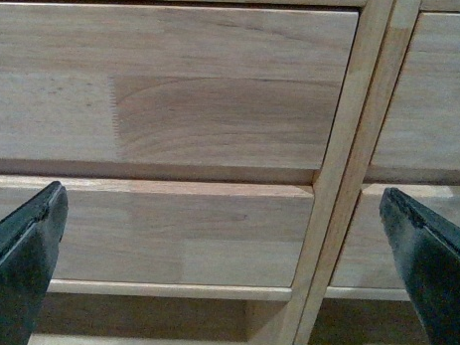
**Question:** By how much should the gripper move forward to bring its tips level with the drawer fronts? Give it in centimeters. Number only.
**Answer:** 19.4

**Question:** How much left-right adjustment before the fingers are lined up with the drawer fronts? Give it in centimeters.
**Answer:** left: 6.1

